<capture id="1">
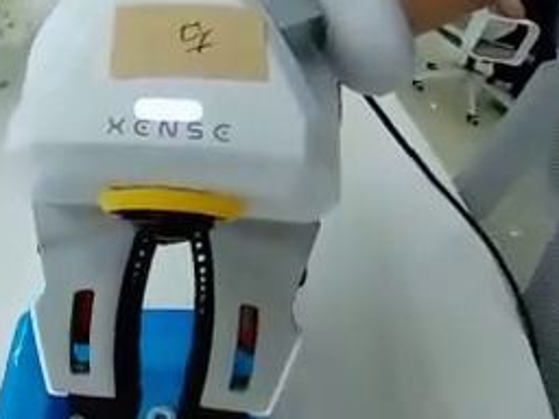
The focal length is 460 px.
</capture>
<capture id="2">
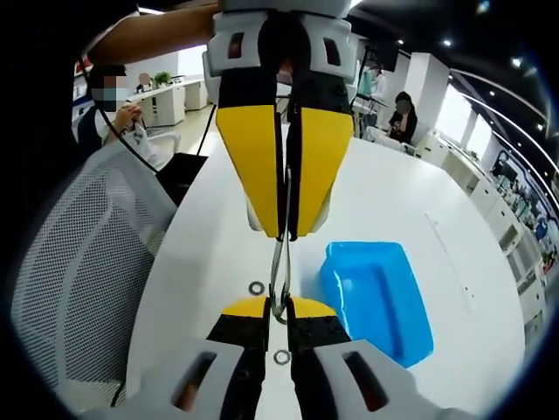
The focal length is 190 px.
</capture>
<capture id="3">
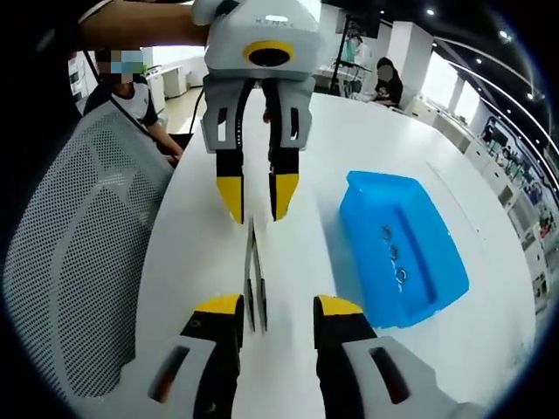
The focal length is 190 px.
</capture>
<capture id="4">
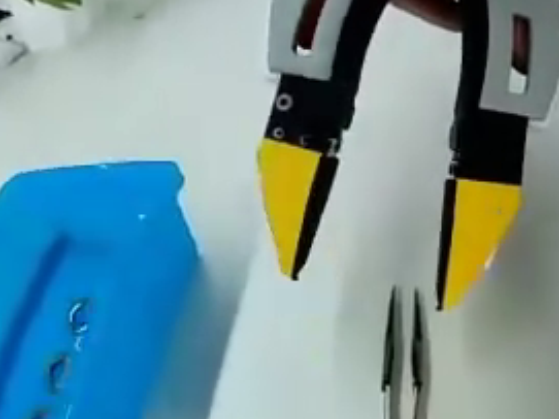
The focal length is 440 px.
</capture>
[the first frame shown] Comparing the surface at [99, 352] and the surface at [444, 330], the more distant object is the surface at [444, 330].
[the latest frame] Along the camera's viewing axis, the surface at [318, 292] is 19 cm out.
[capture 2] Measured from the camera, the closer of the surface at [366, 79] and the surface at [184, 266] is the surface at [184, 266].
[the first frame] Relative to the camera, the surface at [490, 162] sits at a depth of 40 cm.
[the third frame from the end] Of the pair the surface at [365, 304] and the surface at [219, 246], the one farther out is the surface at [219, 246].
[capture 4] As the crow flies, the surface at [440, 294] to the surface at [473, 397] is 5 cm.
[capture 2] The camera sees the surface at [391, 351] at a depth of 16 cm.
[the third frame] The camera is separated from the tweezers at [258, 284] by 16 cm.
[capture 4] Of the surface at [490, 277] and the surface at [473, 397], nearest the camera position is the surface at [473, 397].
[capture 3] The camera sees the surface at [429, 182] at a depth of 31 cm.
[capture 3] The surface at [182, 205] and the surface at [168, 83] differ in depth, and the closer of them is the surface at [182, 205].
